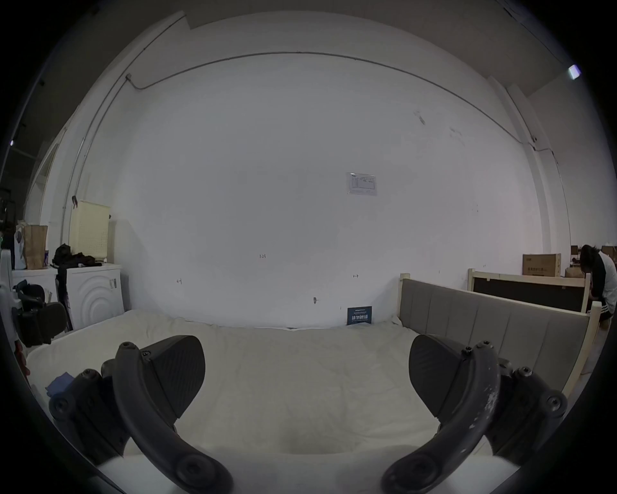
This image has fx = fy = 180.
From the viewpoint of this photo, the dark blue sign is 1.15 m away.
